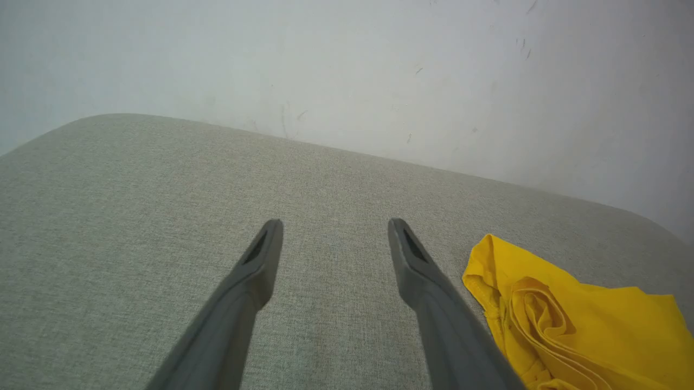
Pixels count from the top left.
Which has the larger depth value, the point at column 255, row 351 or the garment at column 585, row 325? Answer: the garment at column 585, row 325
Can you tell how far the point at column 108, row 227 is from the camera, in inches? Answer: 8.3 inches
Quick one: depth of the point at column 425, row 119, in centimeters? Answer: 54.0 centimeters
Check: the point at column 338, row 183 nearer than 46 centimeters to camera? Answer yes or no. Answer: yes
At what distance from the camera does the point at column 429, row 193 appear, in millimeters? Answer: 344 millimeters
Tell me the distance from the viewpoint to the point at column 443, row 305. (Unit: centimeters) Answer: 6.5 centimeters
